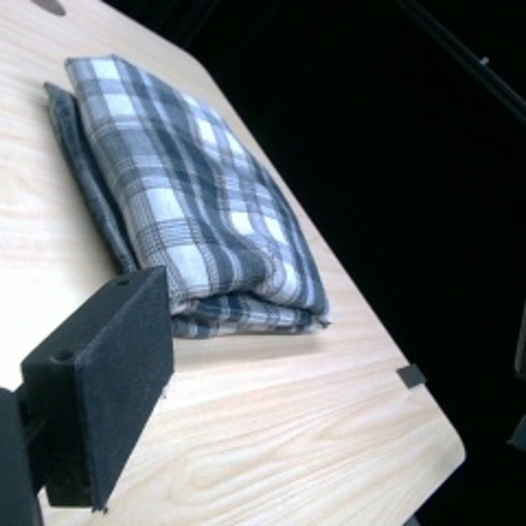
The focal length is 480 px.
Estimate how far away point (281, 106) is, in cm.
164.2
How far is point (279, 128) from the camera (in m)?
1.640
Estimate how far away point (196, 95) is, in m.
0.558
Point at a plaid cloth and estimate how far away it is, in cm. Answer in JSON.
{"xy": [189, 191], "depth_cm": 27.2}
